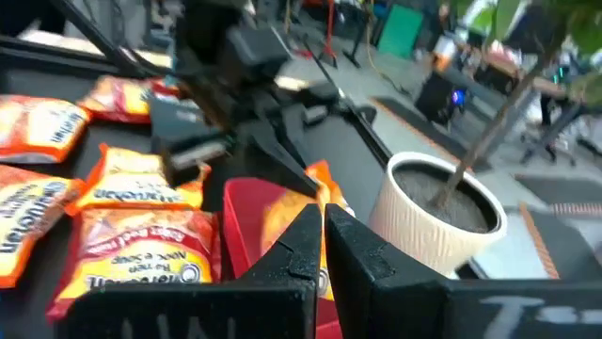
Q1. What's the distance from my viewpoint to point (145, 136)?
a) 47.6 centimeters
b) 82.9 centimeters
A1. a) 47.6 centimeters

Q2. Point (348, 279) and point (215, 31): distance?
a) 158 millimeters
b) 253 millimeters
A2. b) 253 millimeters

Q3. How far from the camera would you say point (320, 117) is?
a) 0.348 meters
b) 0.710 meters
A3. b) 0.710 meters

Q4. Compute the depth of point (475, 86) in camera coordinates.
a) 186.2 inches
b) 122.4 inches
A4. b) 122.4 inches

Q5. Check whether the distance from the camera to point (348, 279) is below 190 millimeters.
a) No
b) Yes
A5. b) Yes

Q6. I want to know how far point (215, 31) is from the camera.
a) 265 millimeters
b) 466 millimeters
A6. a) 265 millimeters

